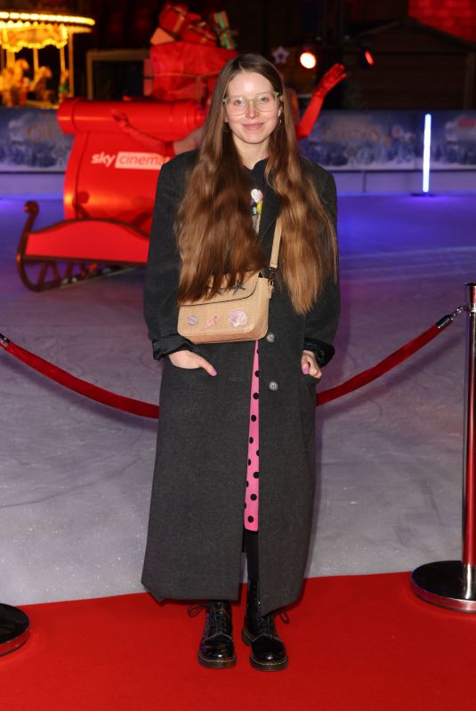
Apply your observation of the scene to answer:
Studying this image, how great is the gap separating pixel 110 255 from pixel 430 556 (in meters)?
4.45

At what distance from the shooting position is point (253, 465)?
2.46m

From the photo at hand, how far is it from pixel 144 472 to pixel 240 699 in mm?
1666

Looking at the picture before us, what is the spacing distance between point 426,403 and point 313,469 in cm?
240

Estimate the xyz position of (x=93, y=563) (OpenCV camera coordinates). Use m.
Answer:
(-0.44, 0.64, 3.15)

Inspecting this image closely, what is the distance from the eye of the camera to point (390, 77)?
18.0 meters

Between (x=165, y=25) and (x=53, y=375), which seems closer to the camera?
(x=53, y=375)

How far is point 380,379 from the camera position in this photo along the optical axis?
17.3ft

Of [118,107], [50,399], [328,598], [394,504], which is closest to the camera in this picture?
[328,598]

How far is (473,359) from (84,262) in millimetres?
4931

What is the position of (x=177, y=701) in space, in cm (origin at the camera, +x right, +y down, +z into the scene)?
(-14, 79, 233)

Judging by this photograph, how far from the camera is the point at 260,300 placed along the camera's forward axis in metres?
2.32

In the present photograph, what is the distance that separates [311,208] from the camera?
2.40 m

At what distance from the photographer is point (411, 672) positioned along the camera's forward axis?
2471 millimetres

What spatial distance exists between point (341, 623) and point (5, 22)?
520 inches

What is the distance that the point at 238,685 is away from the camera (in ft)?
7.88

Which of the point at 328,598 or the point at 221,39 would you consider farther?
the point at 221,39

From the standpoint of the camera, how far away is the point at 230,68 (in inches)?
92.3

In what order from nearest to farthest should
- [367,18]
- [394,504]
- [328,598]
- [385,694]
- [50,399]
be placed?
[385,694] < [328,598] < [394,504] < [50,399] < [367,18]

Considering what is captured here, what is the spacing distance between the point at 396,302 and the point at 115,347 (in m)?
2.21

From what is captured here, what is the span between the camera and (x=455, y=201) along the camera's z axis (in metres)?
13.2

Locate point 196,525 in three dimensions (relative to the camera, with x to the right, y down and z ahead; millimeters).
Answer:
(-101, 411, 2469)

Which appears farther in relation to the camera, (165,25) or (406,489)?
(165,25)
